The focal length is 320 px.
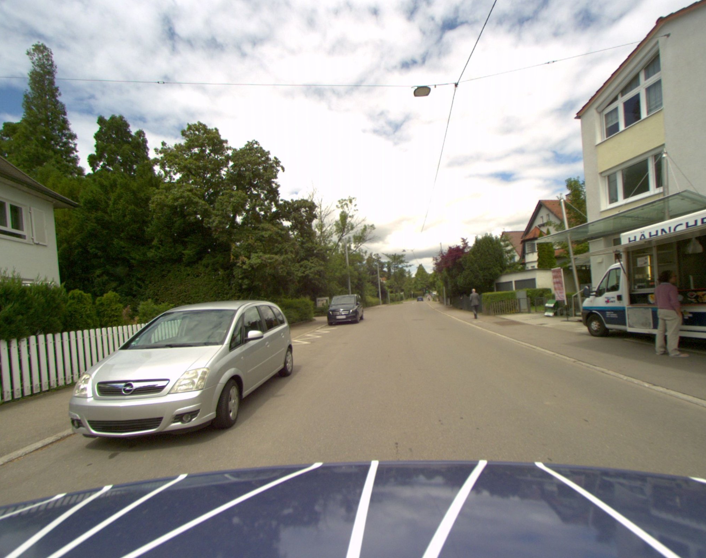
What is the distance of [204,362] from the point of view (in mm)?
4055

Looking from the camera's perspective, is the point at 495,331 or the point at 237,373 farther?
the point at 495,331

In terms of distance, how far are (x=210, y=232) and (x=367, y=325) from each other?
10.8m

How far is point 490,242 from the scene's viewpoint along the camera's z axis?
1028 inches

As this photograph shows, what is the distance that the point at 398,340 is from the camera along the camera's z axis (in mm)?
11888

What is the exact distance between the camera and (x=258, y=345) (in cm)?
476

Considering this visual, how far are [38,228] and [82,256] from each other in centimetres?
696

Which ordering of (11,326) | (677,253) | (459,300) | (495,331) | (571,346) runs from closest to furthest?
(11,326) → (677,253) → (571,346) → (495,331) → (459,300)

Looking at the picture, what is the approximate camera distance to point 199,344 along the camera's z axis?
558cm

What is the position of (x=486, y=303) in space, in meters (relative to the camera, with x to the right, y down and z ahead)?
(8.55, 1.59, 19.68)

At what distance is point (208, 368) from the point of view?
389 centimetres

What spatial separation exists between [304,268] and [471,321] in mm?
18693

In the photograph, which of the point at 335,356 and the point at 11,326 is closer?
the point at 11,326

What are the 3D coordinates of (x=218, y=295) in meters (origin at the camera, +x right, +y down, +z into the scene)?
(-7.02, 0.92, 17.42)

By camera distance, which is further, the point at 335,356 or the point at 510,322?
the point at 510,322

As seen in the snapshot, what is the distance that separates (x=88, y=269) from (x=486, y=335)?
2093cm

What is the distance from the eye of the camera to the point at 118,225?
17394mm

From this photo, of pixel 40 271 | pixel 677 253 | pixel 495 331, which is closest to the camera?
pixel 677 253

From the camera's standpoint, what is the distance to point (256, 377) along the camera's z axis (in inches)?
194

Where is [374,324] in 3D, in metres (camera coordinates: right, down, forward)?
(1.36, 2.74, 18.74)

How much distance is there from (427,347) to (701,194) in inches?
381

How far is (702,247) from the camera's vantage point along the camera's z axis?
6.52 meters

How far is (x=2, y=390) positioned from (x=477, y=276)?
2581cm
